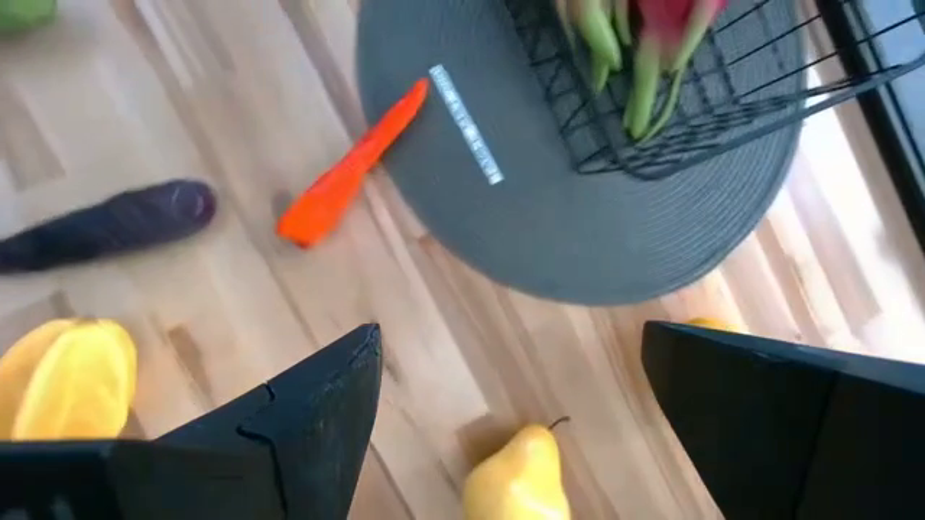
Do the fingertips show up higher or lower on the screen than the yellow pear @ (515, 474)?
higher

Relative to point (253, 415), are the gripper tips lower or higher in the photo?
higher

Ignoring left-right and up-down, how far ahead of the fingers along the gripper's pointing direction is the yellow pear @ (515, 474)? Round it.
around 6 in

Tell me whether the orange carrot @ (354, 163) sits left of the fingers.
yes

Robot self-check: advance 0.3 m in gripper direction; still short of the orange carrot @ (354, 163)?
no

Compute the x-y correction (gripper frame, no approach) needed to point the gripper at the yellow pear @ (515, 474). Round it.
right: 1 in, down: 7 in

